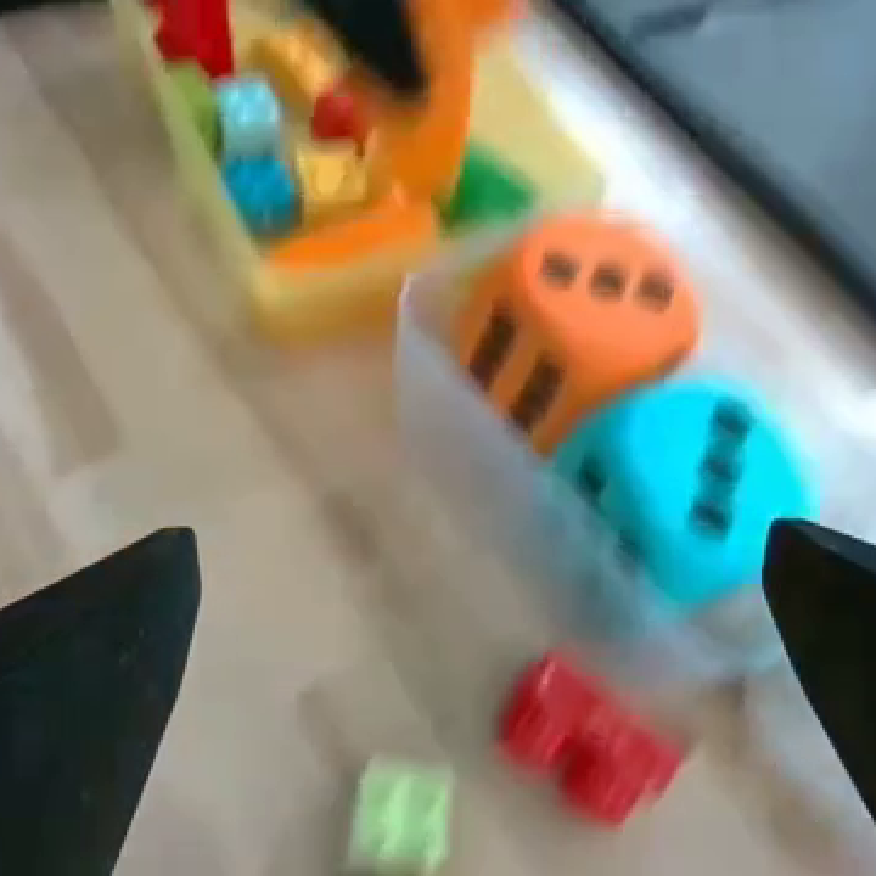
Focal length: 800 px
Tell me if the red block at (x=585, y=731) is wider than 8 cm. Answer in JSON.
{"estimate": false}

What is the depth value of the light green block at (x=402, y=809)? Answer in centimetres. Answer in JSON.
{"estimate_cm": 27.8}

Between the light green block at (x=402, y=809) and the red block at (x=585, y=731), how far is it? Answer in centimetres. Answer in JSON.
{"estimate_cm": 7.3}

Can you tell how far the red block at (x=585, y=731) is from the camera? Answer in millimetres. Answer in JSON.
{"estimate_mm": 296}

